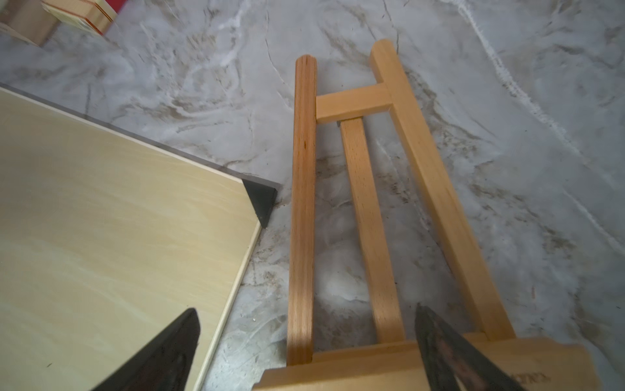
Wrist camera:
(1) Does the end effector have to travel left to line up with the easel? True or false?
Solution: false
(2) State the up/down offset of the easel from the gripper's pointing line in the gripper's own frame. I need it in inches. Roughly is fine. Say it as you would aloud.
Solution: down by two inches
